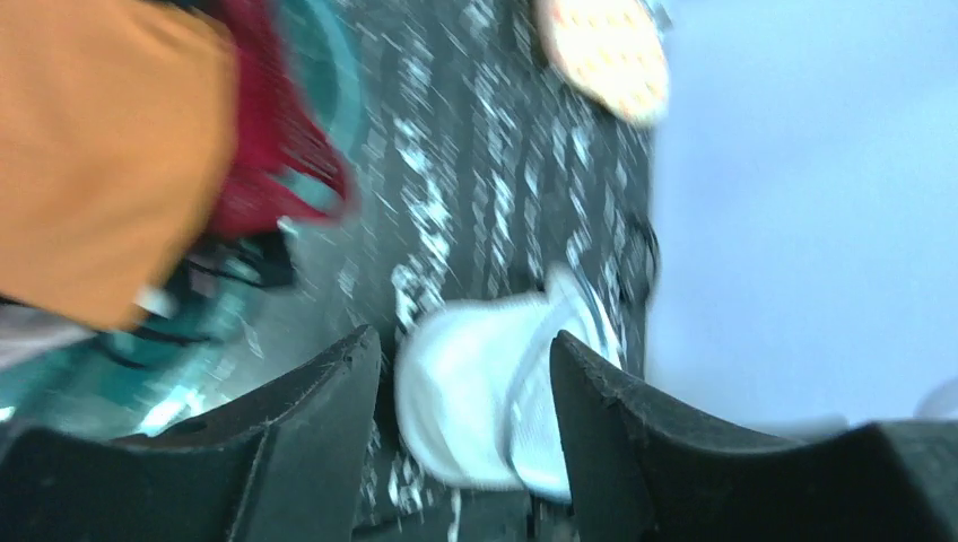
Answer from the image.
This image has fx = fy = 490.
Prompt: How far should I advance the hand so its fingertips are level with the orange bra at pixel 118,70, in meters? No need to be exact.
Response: About 0.10m along the axis.

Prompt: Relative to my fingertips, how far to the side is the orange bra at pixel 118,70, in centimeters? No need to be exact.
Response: From here, 13cm to the left.

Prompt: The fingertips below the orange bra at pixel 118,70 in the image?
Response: Yes.

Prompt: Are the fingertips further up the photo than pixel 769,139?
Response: No.

